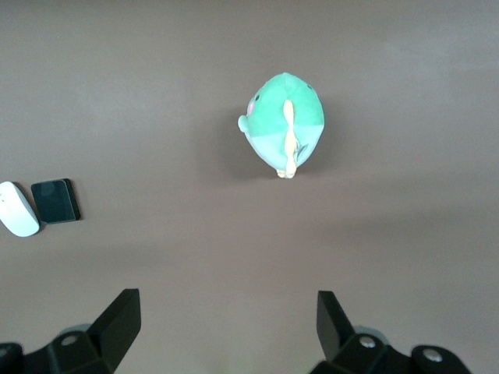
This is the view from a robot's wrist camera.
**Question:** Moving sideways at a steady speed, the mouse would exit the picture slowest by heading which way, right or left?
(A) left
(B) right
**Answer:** (B) right

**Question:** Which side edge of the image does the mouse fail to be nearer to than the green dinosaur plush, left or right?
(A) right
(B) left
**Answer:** (A) right

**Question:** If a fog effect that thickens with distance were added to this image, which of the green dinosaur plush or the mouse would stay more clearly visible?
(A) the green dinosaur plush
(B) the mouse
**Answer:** (A) the green dinosaur plush

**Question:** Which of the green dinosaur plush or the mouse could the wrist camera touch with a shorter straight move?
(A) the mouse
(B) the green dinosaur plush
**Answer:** (B) the green dinosaur plush

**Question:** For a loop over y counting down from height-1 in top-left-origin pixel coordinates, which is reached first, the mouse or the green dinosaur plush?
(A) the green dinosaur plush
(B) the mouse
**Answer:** (B) the mouse

